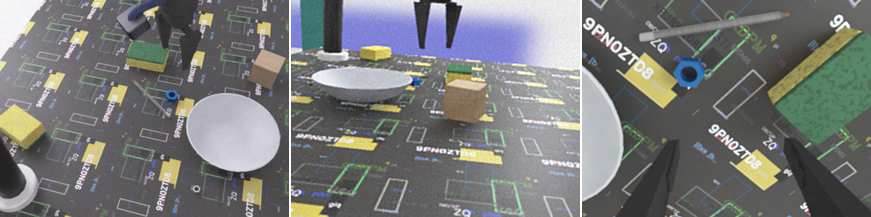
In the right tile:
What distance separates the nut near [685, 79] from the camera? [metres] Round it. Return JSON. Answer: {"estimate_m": 0.22}
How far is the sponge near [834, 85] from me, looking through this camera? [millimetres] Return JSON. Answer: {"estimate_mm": 203}
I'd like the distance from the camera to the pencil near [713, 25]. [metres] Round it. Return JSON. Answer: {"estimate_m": 0.20}
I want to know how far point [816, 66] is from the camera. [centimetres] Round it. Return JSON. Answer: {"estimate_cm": 20}
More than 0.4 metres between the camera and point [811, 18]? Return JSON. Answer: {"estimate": false}
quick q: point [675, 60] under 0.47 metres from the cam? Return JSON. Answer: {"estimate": true}
